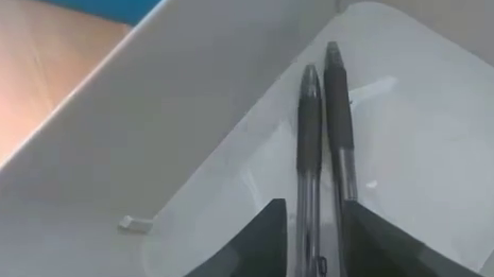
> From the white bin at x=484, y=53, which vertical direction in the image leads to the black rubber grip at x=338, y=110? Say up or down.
Down.
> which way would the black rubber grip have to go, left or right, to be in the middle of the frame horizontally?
Left.
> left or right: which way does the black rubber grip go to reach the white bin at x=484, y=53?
Right.
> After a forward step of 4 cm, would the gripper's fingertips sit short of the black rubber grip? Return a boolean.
True
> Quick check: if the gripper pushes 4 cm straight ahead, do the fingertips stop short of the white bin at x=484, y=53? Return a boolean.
True
